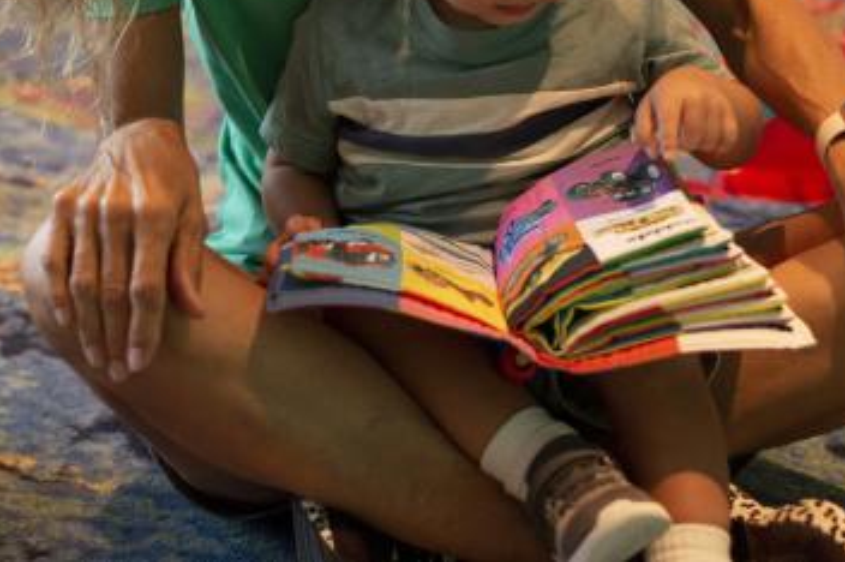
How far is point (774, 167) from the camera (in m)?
2.100
